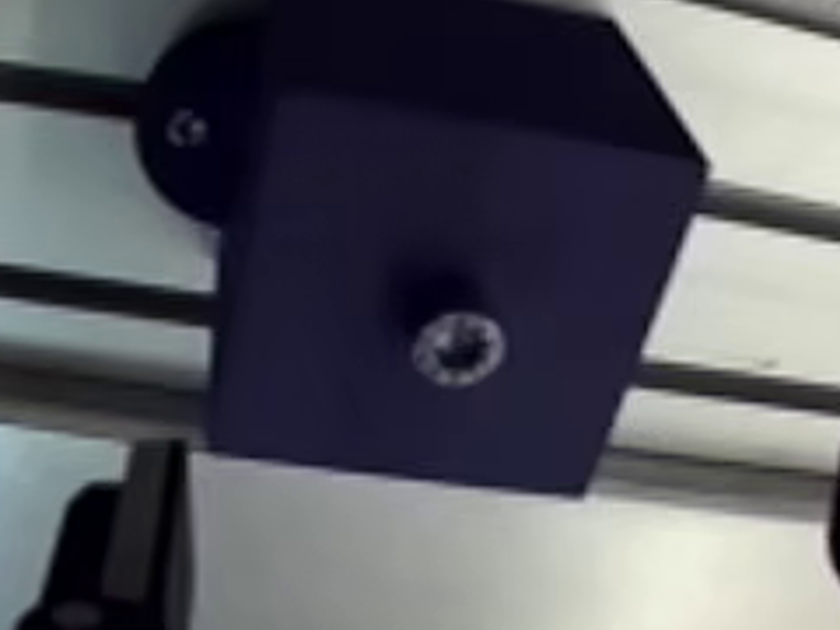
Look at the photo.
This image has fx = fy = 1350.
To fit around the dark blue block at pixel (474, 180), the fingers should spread eight centimetres.
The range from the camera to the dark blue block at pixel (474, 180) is twenty-two centimetres.
